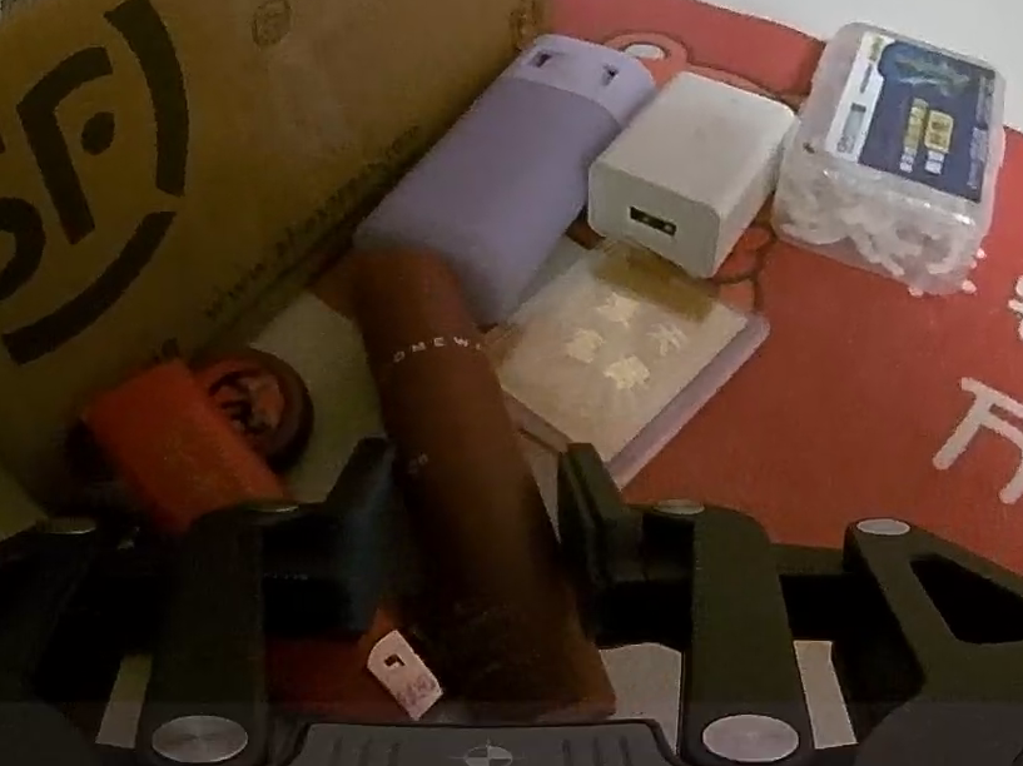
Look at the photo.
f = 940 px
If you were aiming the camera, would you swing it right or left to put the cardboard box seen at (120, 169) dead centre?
left
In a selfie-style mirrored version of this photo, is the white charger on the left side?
yes
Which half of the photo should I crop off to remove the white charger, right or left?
right
